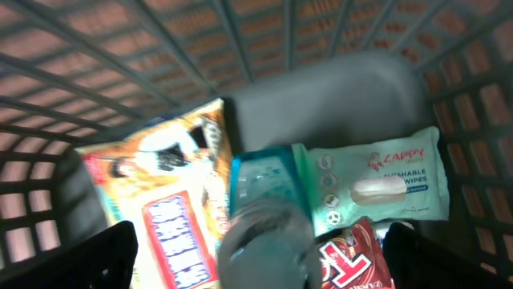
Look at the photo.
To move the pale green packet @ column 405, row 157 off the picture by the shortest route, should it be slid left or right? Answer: Right.
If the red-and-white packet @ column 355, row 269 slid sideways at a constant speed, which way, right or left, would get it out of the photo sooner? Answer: Right.
